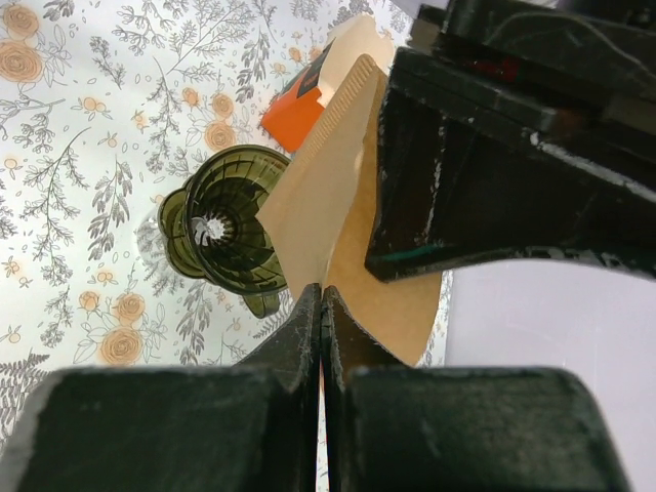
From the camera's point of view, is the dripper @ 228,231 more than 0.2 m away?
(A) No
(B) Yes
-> B
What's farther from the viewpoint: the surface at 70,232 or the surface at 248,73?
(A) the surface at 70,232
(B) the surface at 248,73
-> B
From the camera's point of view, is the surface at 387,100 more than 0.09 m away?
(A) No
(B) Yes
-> B
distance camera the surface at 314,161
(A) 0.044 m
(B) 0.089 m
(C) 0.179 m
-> C
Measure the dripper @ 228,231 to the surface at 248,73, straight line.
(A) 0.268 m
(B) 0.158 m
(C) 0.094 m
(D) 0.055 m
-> A
